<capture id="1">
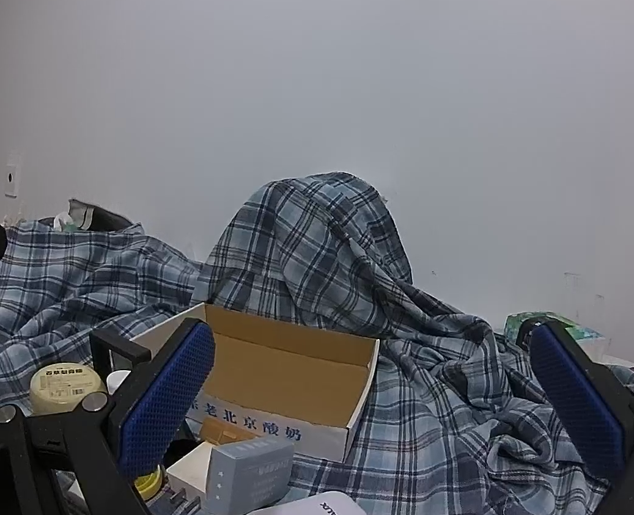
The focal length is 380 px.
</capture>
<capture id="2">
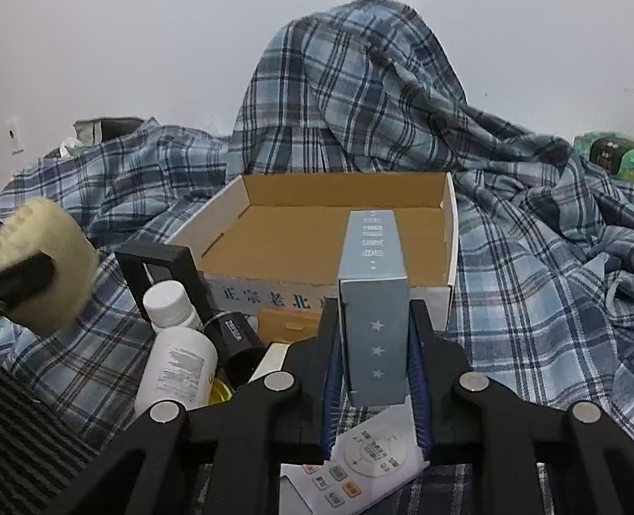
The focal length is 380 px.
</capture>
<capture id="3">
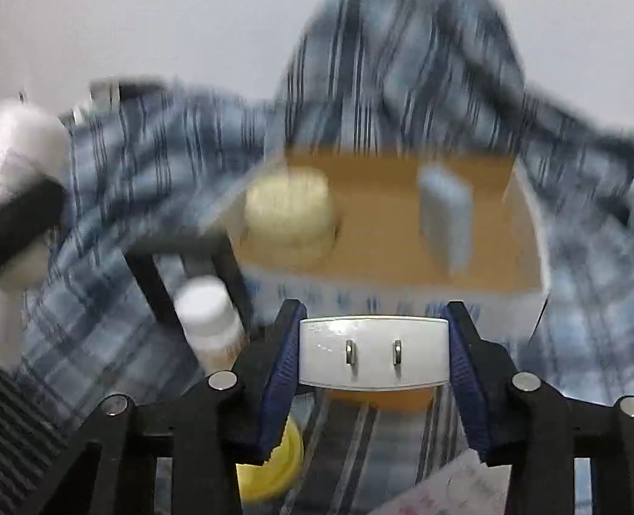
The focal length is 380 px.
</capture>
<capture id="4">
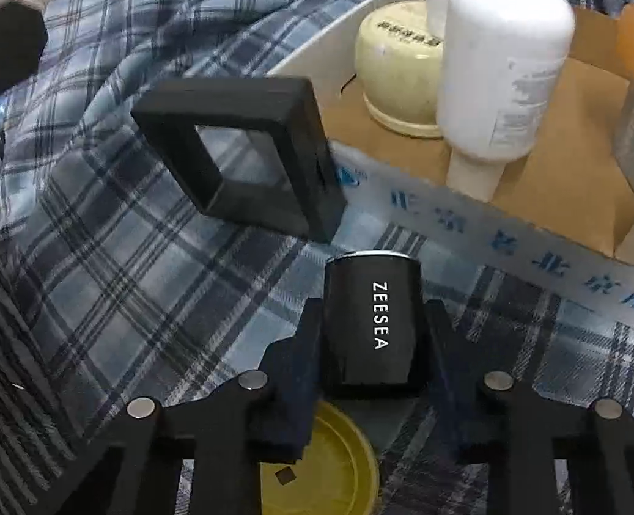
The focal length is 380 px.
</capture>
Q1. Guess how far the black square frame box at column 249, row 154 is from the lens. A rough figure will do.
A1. 0.19 m.

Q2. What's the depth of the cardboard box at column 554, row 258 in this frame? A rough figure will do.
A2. 0.10 m.

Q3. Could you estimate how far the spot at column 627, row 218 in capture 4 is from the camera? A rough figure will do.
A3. 0.13 m.

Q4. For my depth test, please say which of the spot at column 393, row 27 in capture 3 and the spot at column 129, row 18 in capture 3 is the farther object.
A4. The spot at column 129, row 18 in capture 3.

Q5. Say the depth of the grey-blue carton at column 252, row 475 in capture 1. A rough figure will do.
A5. 0.20 m.

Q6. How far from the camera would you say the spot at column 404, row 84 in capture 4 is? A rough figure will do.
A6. 0.15 m.

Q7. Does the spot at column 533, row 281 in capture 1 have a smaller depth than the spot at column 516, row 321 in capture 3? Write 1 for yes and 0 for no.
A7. 0

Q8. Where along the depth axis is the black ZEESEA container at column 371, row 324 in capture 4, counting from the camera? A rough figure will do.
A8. 0.11 m.

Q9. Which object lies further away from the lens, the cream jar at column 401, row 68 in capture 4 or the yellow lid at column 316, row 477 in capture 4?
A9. The cream jar.

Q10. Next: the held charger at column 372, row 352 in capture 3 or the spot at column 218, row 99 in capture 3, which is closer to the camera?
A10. The held charger at column 372, row 352 in capture 3.

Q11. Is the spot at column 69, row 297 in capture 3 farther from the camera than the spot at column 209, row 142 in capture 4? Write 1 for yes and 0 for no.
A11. 1

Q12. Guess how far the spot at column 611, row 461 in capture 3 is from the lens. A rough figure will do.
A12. 0.05 m.

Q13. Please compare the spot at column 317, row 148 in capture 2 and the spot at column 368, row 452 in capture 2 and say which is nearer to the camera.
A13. The spot at column 368, row 452 in capture 2.

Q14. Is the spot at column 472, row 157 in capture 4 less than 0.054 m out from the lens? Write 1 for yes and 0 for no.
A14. 0

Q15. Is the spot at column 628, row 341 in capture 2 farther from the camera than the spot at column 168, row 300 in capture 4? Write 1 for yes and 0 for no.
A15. 1

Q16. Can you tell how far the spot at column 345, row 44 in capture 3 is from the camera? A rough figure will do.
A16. 0.33 m.

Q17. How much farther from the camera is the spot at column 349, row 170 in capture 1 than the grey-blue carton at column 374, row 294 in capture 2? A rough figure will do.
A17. 0.51 m.

